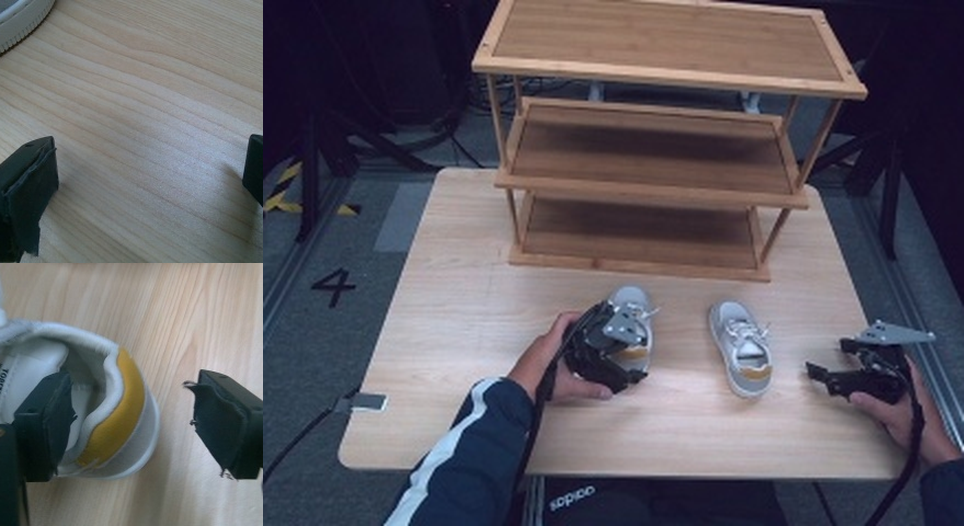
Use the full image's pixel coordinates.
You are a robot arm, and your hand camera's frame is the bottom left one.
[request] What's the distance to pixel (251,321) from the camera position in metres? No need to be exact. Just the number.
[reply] 0.18
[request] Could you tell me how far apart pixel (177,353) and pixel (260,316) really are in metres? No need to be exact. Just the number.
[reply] 0.07
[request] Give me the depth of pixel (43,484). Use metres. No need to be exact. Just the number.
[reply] 0.14
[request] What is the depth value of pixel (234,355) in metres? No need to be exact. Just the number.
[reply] 0.17
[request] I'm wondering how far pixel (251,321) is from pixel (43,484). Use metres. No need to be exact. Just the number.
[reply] 0.18
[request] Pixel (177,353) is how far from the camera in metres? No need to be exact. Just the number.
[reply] 0.17
